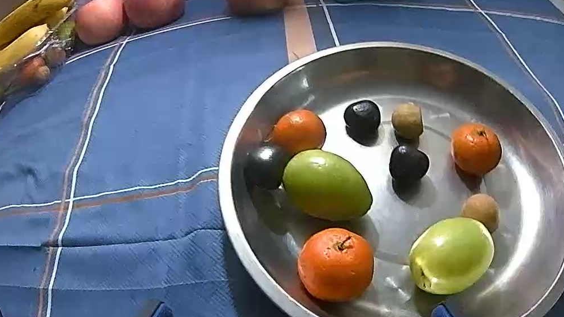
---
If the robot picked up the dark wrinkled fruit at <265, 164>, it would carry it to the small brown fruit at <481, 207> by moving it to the right in the frame.
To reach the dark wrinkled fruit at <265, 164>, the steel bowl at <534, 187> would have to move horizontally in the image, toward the left.
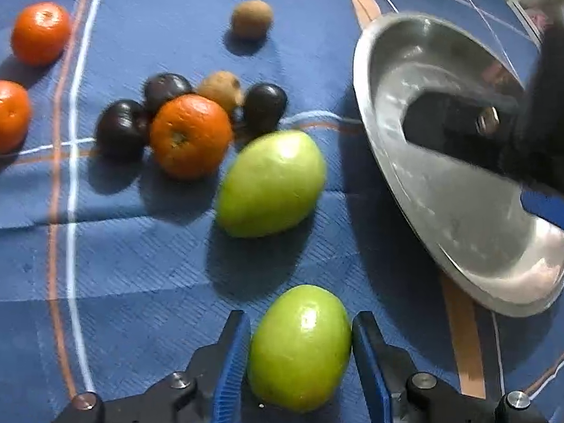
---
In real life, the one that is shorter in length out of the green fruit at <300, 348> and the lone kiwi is the lone kiwi.
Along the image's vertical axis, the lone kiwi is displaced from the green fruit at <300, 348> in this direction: up.
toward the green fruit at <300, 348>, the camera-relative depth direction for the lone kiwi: closer
